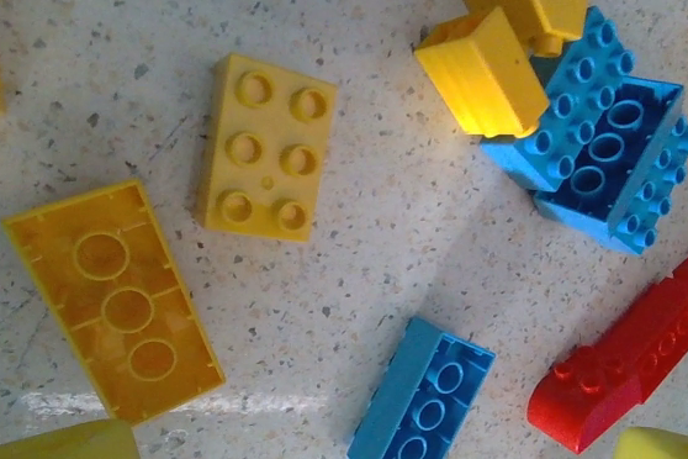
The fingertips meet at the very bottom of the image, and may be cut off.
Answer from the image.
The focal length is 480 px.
Prompt: From the wrist camera view, how far is the blue brick at (614, 199) from the fingertips?
Response: I'd put it at 153 millimetres.

Prompt: Along the gripper's pointing direction, how far is the fingertip plane from the blue lego at (435, 373)?
Response: Looks like 79 millimetres.

Prompt: what sideways move puts the gripper in line with the blue lego at (435, 373)?
Response: It's 24 millimetres to the right.

